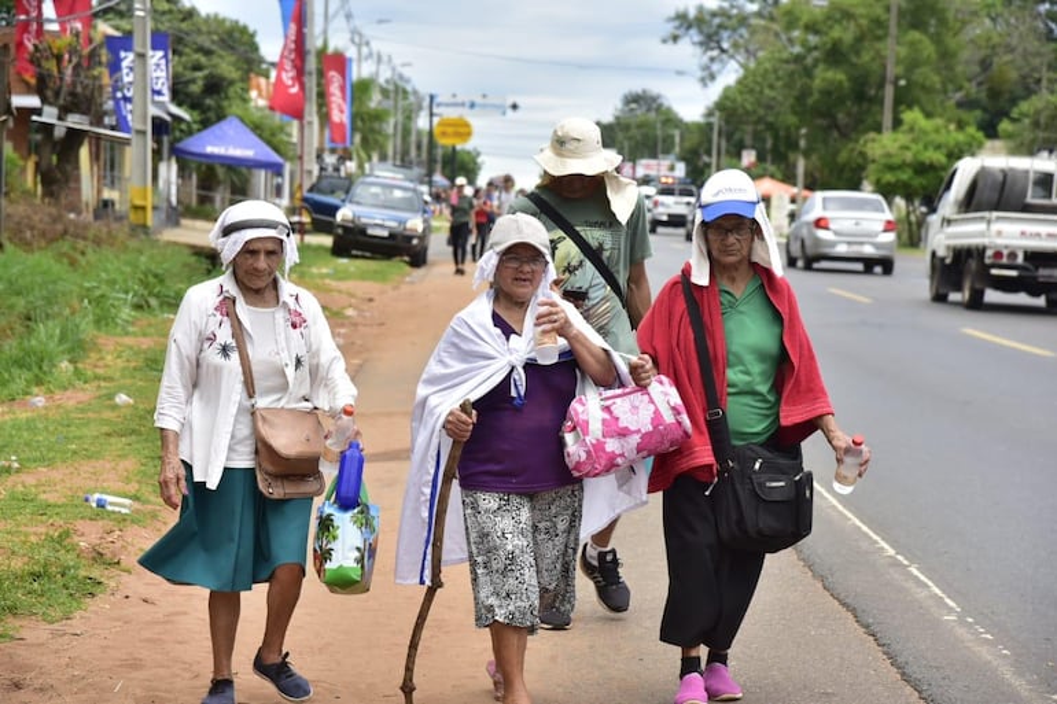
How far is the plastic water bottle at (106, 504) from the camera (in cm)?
844.5
